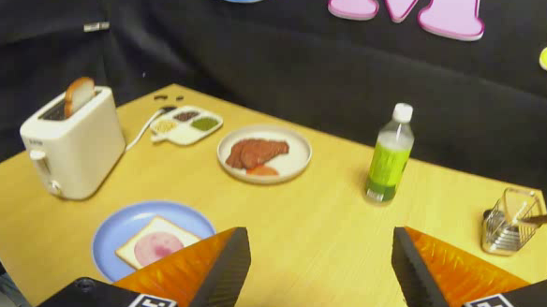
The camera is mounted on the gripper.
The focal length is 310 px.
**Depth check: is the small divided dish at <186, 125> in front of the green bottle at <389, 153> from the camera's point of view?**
nope

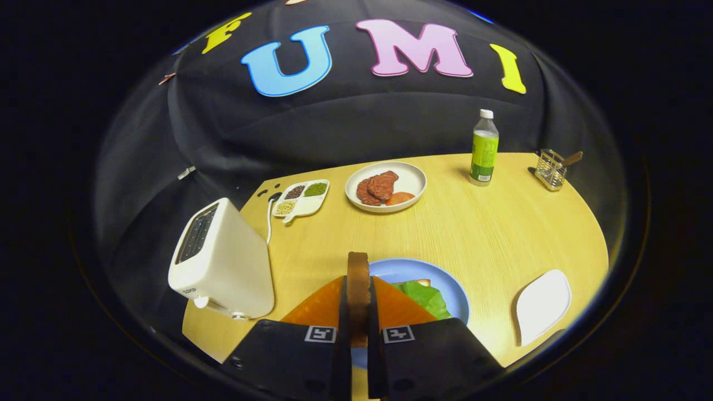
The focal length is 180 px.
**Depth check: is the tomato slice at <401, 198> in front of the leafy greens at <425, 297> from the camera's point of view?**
nope

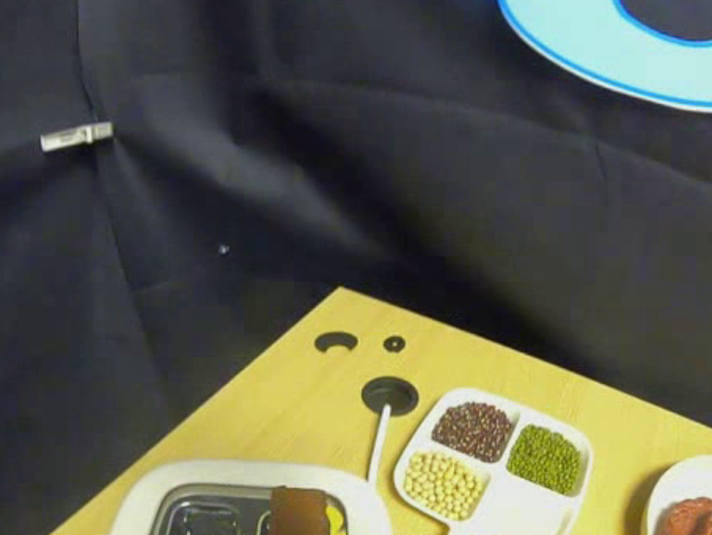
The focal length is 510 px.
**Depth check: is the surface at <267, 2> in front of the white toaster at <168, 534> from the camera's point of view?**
nope

